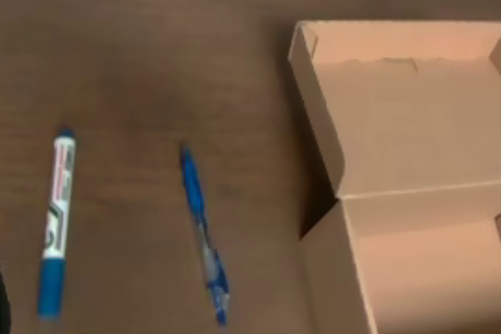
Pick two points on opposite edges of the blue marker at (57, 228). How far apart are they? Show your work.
True span ≈ 13.7 cm
Endpoints: (48, 317), (68, 130)
Apparent span = √((68 − 48)² + (317 − 130)²) = 188 px
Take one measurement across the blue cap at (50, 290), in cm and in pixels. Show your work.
True span ≈ 3.8 cm
Endpoints: (48, 316), (53, 259)
Apparent span = √((53 − 48)² + (316 − 259)²) = 57 px
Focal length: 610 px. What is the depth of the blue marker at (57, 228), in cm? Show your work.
Depth = focal length × true span / apparent span = 610 × 13.7 / 188 = 44.5 cm
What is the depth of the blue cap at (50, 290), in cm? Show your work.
Depth = focal length × true span / apparent span = 610 × 3.8 / 57 = 40.7 cm
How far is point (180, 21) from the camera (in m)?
0.568
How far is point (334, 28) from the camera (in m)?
0.476
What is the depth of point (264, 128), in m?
0.533
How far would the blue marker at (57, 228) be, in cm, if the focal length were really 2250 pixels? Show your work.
Depth = focal length × true span / apparent span = 2250 × 13.7 / 188 = 164.0 cm
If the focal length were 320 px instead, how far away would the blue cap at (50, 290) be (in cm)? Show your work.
Depth = focal length × true span / apparent span = 320 × 3.8 / 57 = 21.3 cm
